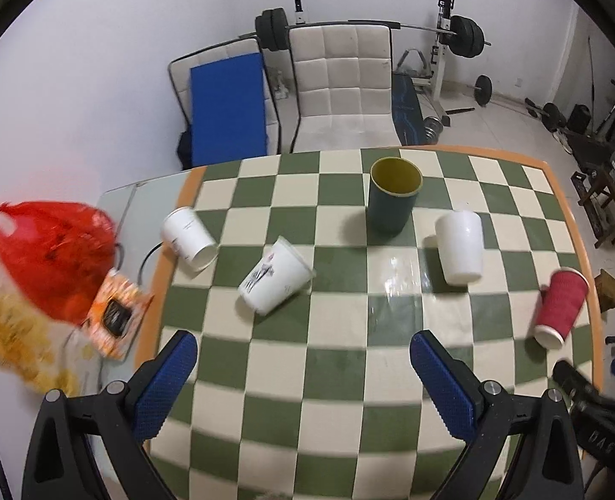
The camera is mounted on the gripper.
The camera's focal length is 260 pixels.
[request] Please report the distance between the lens and the dark green cup @ (x=394, y=195).
[reply] 30.2 cm
[request] Please report the distance between the lens and the printed white cup @ (x=275, y=280).
[reply] 31.9 cm
[request] Please report the distance between the lens and the plain white cup @ (x=459, y=248).
[reply] 30.2 cm
[request] Please report the distance between the lens and the point at (x=330, y=155).
[reply] 48.3 cm
[request] Please report the distance between the lens and the checkered table @ (x=334, y=397).
[reply] 29.5 cm
[request] Please report the distance between the lens and the smaller white cup @ (x=188, y=240).
[reply] 36.5 cm
